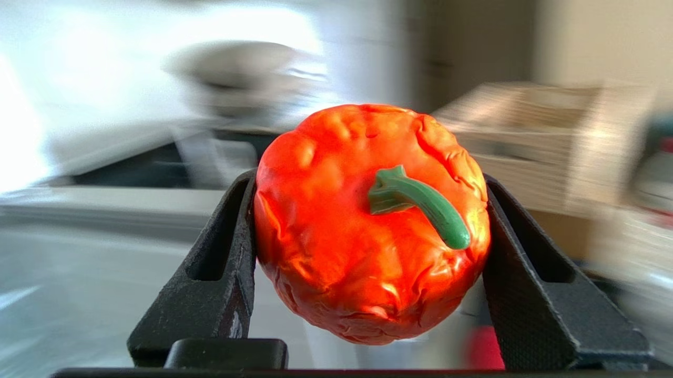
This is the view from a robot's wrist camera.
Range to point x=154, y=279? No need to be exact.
40 cm.
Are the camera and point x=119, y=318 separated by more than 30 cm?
Yes.
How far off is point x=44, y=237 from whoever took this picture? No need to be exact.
46 cm.
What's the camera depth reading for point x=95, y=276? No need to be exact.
45 cm.
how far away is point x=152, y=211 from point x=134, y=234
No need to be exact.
4 cm.
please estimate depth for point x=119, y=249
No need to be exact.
40 cm.
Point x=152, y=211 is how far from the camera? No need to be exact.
38 cm.
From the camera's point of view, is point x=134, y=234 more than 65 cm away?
No.
